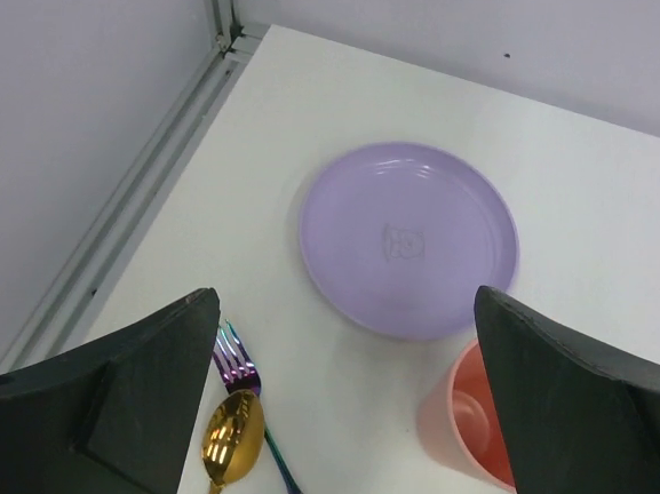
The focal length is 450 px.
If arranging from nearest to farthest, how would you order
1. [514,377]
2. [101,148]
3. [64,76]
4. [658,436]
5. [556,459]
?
1. [658,436]
2. [556,459]
3. [514,377]
4. [64,76]
5. [101,148]

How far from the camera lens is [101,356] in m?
0.09

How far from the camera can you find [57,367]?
0.08 m

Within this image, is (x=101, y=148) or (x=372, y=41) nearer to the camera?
(x=101, y=148)

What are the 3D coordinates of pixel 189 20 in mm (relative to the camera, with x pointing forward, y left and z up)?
(487, 154, 249)

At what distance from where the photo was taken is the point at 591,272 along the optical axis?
0.42 meters

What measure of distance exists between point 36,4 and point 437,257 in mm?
365

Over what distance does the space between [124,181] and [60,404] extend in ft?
1.42

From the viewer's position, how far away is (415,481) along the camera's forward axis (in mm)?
330

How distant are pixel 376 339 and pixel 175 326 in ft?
0.92

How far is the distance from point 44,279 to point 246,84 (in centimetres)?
28.5

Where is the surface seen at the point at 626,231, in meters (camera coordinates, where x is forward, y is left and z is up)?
(0.441, -0.301, 0.016)

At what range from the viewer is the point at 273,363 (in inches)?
14.32

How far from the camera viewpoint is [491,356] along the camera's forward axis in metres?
0.13

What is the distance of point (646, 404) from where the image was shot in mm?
63

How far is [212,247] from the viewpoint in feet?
1.34

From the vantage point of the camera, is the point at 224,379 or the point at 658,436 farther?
the point at 224,379

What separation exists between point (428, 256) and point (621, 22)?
0.30 meters

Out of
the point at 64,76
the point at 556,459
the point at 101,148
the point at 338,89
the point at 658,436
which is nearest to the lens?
the point at 658,436

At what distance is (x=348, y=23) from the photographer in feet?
1.70

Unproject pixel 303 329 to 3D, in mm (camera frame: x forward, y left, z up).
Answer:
(378, 22, -70)

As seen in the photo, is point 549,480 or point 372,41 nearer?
point 549,480

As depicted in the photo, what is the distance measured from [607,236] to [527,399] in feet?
1.34
